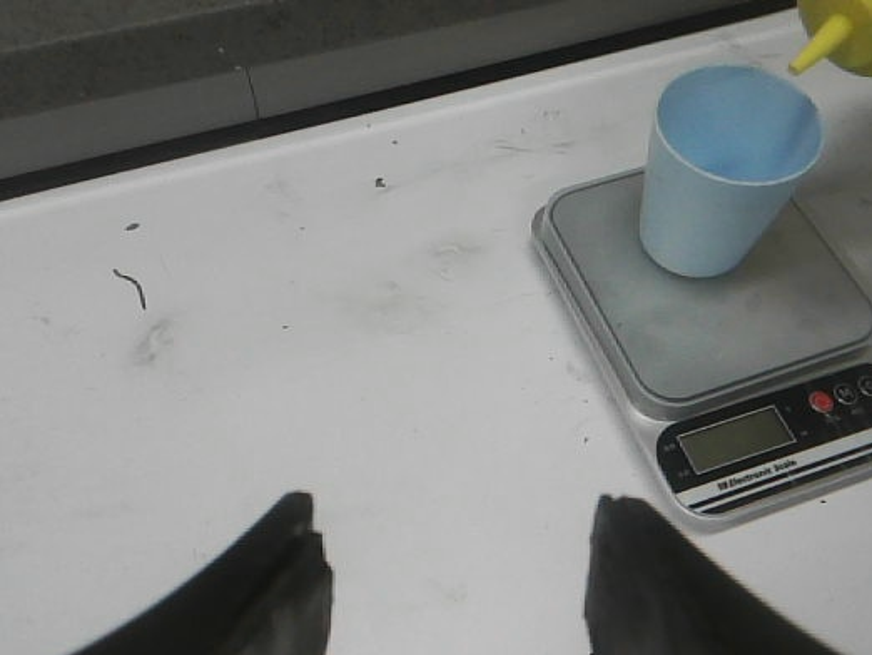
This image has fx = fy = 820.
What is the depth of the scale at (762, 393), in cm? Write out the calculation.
Physical size ≈ 14.4 cm
Edges: (611, 390), (847, 268)
Size in pixels = sqrt((847 - 611)^2 + (390 - 268)^2) = 266 px
Distance = focal length * physical size / size in pixels = 820 * 14.4 / 266 = 44.4 cm
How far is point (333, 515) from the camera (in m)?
0.393
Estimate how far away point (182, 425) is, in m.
0.415
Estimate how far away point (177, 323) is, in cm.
44.7
